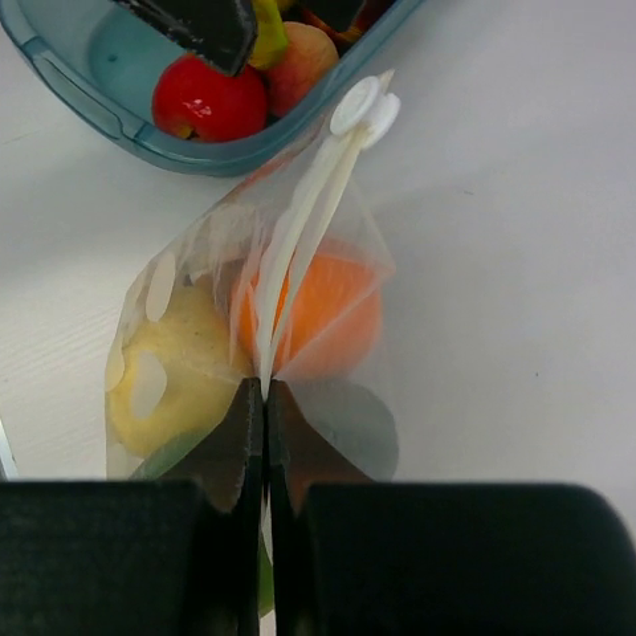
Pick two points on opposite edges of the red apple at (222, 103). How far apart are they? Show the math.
Actual size ≈ 7.7 cm
Opposite edges: (155, 90), (267, 113)
Apparent size = √((267 - 155)² + (113 - 90)²) = 114 px
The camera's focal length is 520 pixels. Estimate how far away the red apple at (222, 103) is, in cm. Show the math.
Depth = focal length · actual size / apparent size = 520 · 7.7 / 114 = 35.1 cm
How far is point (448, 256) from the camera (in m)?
0.40
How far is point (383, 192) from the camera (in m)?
0.41
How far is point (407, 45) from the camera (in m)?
0.43
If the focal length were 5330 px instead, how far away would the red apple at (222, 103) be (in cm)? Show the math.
Depth = focal length · actual size / apparent size = 5330 · 7.7 / 114 = 360.0 cm
